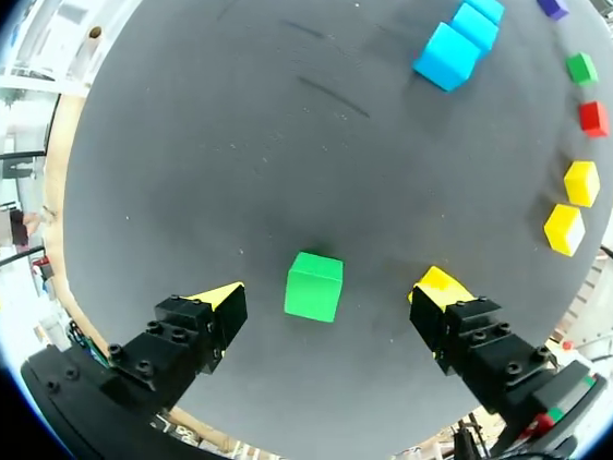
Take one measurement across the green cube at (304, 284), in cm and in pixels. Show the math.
True size ≈ 3.0 cm
Opposite edges: (286, 281), (340, 292)
Apparent size = √((340 - 286)² + (292 - 281)²) = 55 px
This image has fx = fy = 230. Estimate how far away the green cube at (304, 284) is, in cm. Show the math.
Depth = focal length × true size / apparent size = 230 × 3.0 / 55 = 12.5 cm
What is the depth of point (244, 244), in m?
0.152
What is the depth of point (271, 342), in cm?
16.2
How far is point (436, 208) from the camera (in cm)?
14.0
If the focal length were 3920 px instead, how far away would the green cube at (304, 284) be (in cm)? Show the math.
Depth = focal length × true size / apparent size = 3920 × 3.0 / 55 = 213.8 cm
